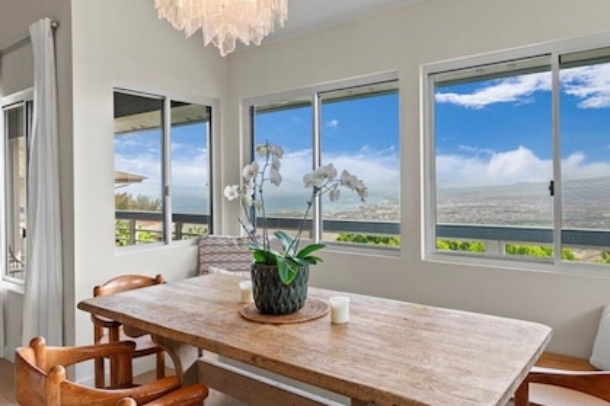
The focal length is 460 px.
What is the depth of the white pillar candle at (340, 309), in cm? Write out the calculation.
Edge pixels: (339, 295), (339, 324)
Actual size ≈ 11.2 cm
Size in the image = 324 − 295 = 29 px
Depth = focal length × actual size ÷ size in the image = 460 × 11.2 ÷ 29 = 177.7 cm
